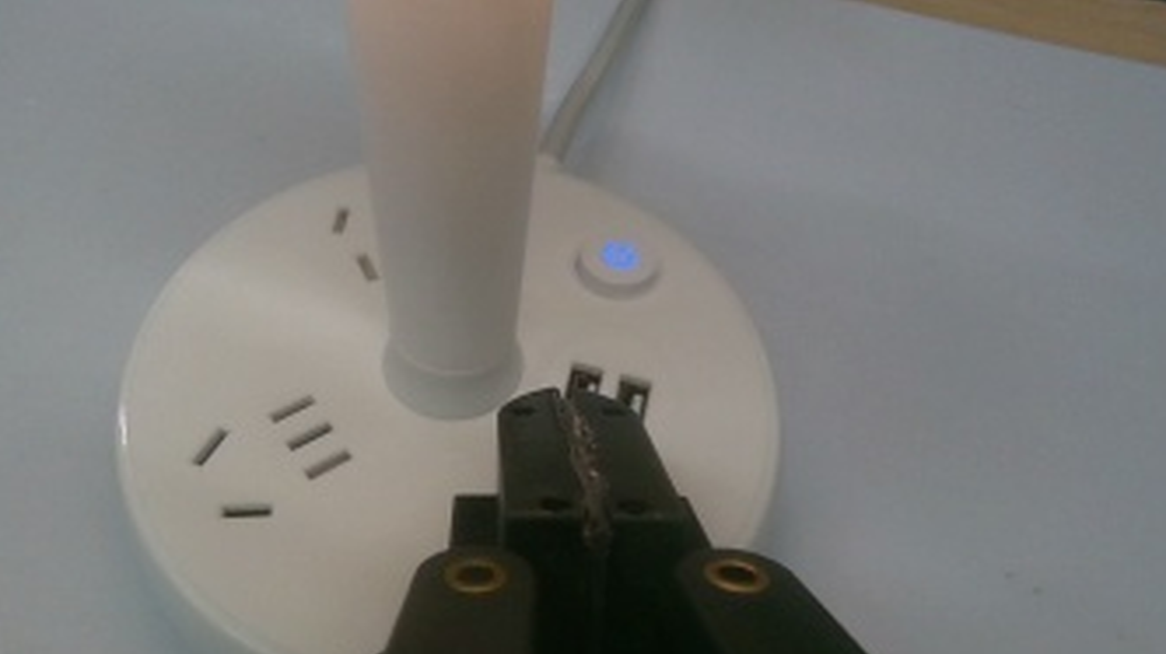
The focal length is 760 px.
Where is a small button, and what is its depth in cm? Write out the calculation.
Position in the image: (618, 267)
Edge pixels: (575, 265), (656, 265)
Size in the image = 656 − 575 = 81 px
Real size ≈ 1.6 cm
Depth = focal length × real size / size in the image = 760 × 1.6 / 81 = 15.0 cm
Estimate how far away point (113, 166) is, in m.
0.203
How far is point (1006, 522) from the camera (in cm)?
15.8
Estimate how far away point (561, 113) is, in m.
0.223
